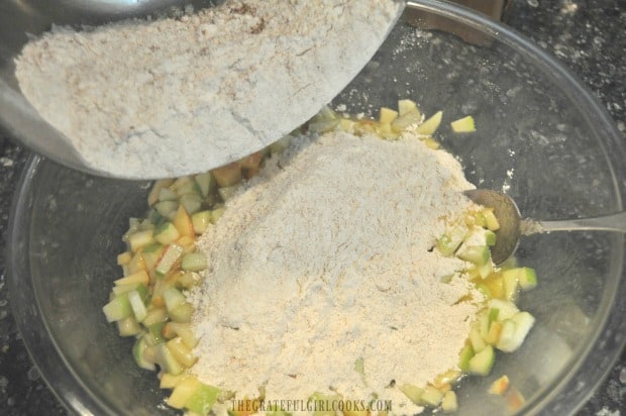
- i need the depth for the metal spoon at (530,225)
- 50.4 centimetres
